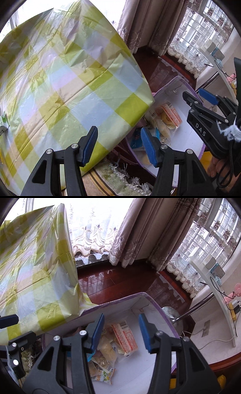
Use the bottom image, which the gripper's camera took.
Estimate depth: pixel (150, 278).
approx. 1.407 metres
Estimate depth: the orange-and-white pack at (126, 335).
approx. 0.239 metres
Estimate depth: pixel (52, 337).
approx. 0.162 metres
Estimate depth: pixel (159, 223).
approx. 0.869 metres
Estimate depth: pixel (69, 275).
approx. 0.164 metres
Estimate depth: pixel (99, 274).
approx. 1.102 metres
